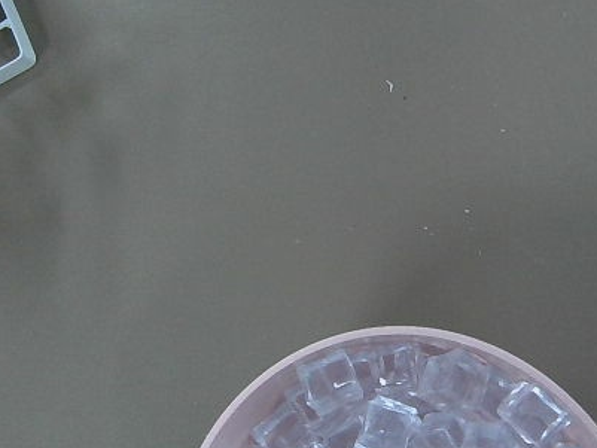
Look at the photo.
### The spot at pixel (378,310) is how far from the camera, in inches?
Depth: 15.3 inches.

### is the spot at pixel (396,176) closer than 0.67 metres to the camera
Yes.

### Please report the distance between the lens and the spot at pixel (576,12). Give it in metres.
Estimated at 0.373 metres.

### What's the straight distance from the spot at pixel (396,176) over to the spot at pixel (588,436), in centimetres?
Looks like 17.4 centimetres.

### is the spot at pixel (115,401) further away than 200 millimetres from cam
Yes.

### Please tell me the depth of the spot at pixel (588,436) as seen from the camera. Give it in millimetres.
It's roughly 277 millimetres from the lens.

